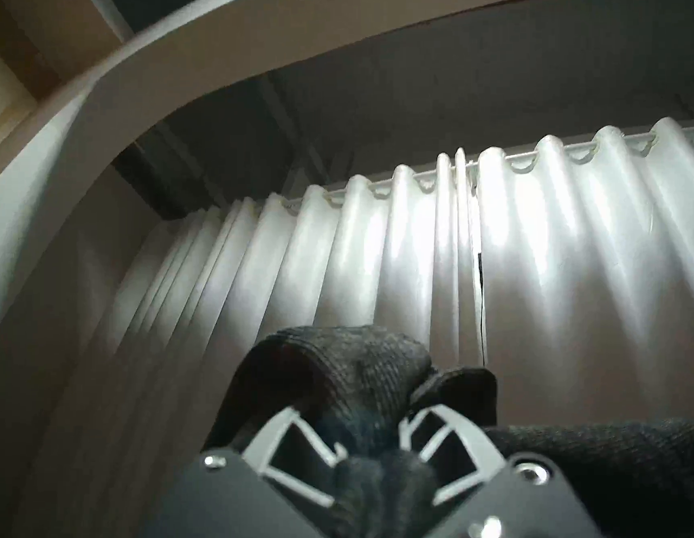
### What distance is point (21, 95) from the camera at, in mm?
The camera is 1436 mm from point (21, 95).

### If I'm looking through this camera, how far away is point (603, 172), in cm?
Roughly 134.9 cm.

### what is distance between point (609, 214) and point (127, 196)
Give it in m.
Roughly 2.379 m.

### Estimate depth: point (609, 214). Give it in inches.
Depth: 49.0 in.

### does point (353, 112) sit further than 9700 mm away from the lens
no

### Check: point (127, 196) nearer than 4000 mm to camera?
yes

